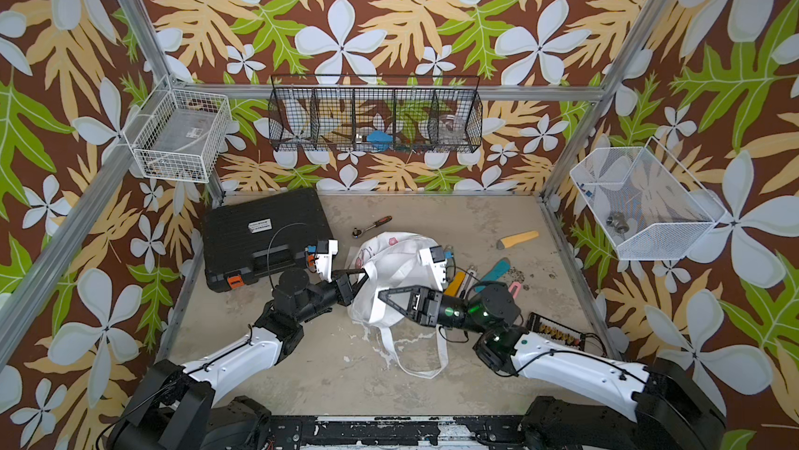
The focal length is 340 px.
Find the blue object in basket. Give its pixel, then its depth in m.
(378, 138), 0.946 m
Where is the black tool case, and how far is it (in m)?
(258, 237), 1.027 m
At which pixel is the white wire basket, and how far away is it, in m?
(178, 133), 0.862 m
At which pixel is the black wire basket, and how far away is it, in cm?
(316, 121), 100.5 cm
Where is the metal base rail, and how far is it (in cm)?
(316, 437), 76.8 cm
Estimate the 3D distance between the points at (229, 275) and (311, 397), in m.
0.389
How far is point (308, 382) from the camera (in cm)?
84.0
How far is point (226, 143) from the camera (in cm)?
111.4
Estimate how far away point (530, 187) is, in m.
1.265
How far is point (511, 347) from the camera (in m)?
0.585
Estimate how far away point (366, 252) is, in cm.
83.6
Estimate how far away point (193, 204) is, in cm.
110.4
